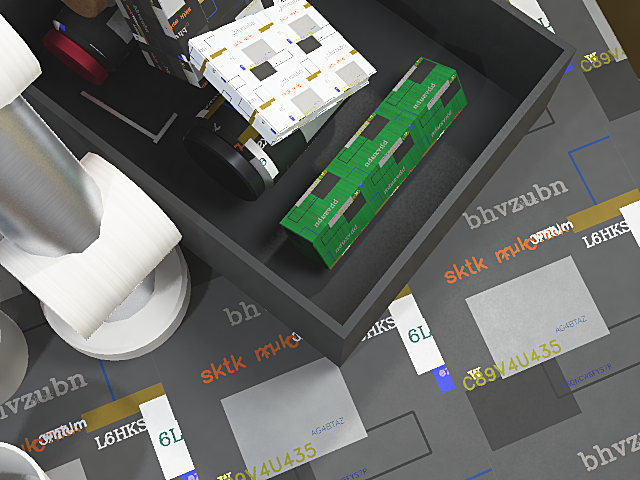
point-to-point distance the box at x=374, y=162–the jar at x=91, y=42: 26.2 centimeters
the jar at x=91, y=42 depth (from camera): 87.4 centimeters
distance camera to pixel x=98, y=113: 92.3 centimeters
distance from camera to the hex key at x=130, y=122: 91.4 centimeters
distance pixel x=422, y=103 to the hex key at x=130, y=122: 26.0 centimeters
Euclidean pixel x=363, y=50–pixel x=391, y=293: 24.9 centimeters
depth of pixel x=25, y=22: 88.6 centimeters
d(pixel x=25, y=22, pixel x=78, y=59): 6.1 centimeters
